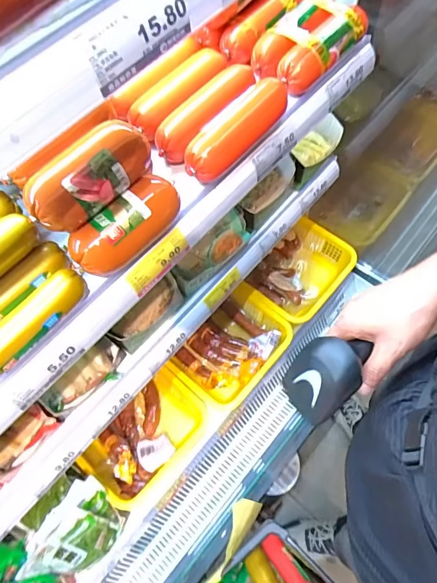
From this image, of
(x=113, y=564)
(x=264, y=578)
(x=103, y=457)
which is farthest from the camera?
(x=103, y=457)

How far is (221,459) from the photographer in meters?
1.02

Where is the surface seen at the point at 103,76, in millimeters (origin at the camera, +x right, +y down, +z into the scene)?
(-77, -144, 267)

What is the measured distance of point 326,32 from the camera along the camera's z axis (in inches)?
21.69

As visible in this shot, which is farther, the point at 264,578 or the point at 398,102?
the point at 398,102

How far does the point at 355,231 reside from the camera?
3.676ft

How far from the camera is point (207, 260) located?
68.6cm

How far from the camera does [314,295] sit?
41.66 inches

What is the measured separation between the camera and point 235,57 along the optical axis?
0.58m

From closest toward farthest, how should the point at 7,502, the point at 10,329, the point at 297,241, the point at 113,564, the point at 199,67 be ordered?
the point at 10,329
the point at 199,67
the point at 7,502
the point at 113,564
the point at 297,241

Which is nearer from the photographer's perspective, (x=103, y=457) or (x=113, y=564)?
(x=113, y=564)

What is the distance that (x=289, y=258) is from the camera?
1.13m

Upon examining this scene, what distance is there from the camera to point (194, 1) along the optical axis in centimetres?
28.9

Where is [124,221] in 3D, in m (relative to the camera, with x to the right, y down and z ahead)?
(-0.096, -0.072, 0.411)

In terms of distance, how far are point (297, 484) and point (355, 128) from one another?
41.03 inches

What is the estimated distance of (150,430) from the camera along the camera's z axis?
94.6 cm

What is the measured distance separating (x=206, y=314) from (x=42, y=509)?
499 millimetres

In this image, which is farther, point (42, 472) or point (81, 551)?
point (81, 551)

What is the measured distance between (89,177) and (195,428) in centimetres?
68.8

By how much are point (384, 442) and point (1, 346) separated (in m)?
0.39

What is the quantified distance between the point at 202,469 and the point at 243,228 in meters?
0.64

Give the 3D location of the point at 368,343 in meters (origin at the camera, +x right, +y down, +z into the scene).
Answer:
(0.159, 0.055, 0.422)

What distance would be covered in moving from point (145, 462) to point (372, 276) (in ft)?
2.54
